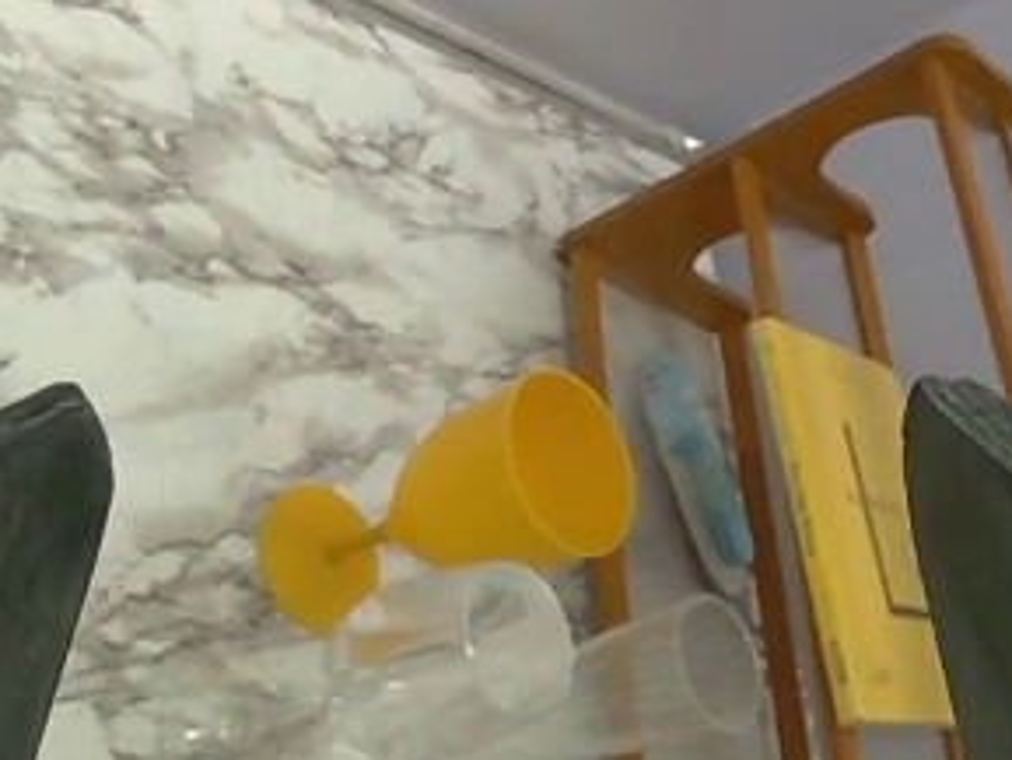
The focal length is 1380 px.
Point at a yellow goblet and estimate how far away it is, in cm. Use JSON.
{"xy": [467, 516], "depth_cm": 57.2}
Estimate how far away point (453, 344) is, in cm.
81.7
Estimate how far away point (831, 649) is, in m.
0.68
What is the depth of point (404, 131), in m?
0.86
